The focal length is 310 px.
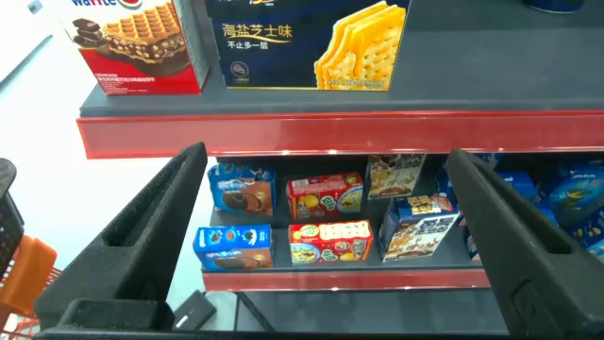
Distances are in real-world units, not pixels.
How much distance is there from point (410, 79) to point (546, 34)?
0.212 m

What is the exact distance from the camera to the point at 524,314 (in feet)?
0.263

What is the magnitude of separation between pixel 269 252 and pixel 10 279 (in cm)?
34.0

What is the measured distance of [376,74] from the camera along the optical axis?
0.285 meters

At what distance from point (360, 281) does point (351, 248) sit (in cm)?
9.2

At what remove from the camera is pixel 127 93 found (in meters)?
0.305

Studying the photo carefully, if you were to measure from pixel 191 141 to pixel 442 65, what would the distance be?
272 millimetres

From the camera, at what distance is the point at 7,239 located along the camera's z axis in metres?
0.301

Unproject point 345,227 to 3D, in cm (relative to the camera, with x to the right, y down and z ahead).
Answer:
(8.0, 9.8, 57.3)

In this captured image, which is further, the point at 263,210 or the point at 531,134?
the point at 263,210

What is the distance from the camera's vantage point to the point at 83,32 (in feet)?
0.834

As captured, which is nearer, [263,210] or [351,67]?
[351,67]

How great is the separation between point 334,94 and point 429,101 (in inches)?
3.54

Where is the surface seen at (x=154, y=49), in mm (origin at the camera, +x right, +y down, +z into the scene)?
(-130, -109, 268)

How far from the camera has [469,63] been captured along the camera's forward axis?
330mm

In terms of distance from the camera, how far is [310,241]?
553mm

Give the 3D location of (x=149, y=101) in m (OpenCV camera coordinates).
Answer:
(-0.149, -0.071, 0.299)

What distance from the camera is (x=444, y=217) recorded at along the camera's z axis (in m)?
0.511

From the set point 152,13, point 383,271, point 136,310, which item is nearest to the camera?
point 136,310

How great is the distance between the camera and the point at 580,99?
297mm

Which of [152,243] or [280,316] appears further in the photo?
[280,316]

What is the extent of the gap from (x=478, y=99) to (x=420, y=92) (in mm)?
54

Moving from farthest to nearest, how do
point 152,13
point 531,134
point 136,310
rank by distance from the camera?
1. point 531,134
2. point 152,13
3. point 136,310
